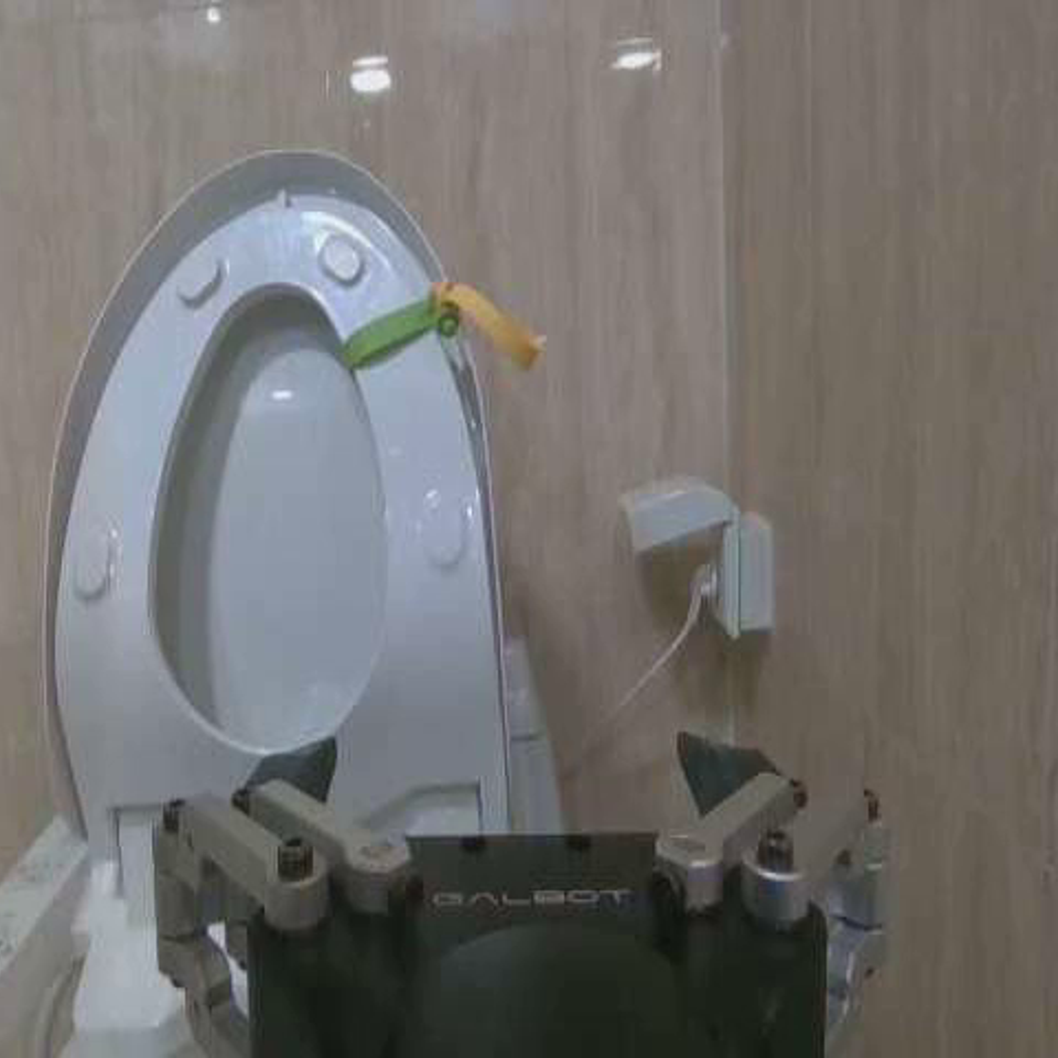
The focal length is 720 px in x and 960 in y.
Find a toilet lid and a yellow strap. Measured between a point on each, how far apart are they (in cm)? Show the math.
Toilet lid: pixel (272, 552), depth ≈ 64.9 cm
Yellow strap: pixel (503, 329), depth ≈ 58.0 cm
Gap in the image plane ≈ 24.9 cm
Depth gap = 64.9 - 58.0 = 6.9 cm
Straight-line distance = √(gap in the image plane² + depth gap²) = √(24.9² + 6.9²) = 25.8 cm
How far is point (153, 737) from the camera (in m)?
0.588
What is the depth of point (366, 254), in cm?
62.5
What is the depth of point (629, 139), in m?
0.882
